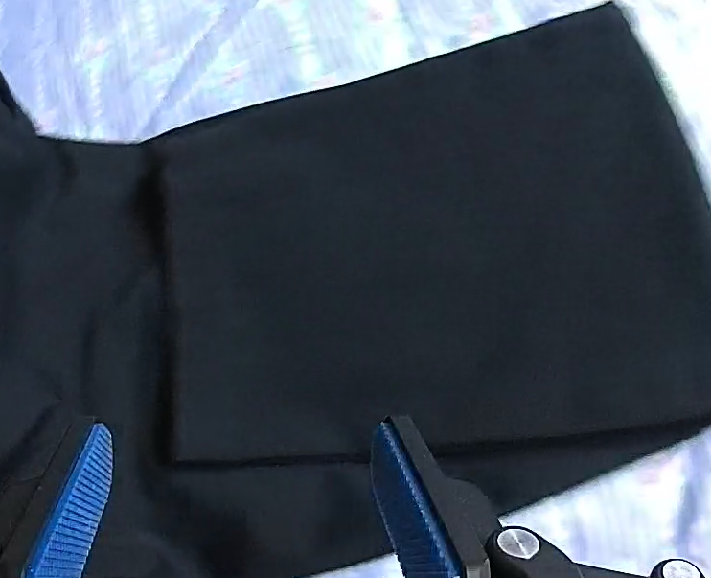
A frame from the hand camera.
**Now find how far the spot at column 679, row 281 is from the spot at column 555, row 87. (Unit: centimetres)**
11.8 cm

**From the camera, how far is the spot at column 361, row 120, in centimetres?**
30.4 cm

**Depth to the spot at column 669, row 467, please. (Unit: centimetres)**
23.3 cm

